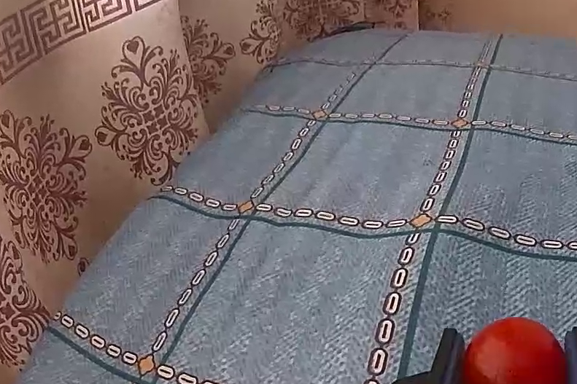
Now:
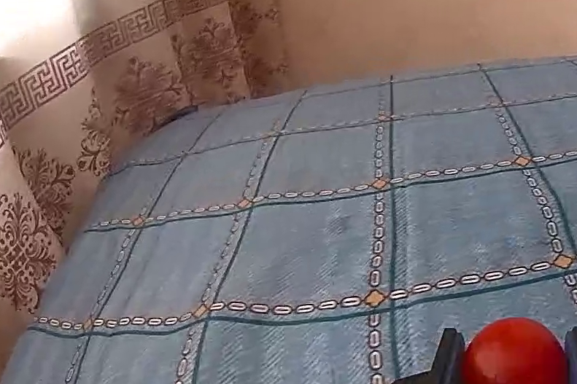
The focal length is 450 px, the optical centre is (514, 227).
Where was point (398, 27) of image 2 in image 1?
[568, 2]
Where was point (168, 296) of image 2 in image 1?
[366, 197]
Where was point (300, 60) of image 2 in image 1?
[462, 12]
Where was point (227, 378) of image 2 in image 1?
[461, 301]
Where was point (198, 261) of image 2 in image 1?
[408, 169]
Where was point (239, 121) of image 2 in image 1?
[435, 46]
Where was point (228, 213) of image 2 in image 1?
[441, 129]
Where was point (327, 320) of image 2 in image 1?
out of view
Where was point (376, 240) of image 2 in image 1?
out of view
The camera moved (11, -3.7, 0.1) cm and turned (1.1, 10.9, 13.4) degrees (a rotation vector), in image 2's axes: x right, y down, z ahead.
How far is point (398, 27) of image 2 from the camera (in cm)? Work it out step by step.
In image 1: (568, 2)
Lens distortion: too large to triangulate
Estimated depth ≈ 111.4 cm
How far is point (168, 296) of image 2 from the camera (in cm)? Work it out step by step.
In image 1: (366, 197)
Lens distortion: too large to triangulate
Estimated depth ≈ 25.8 cm
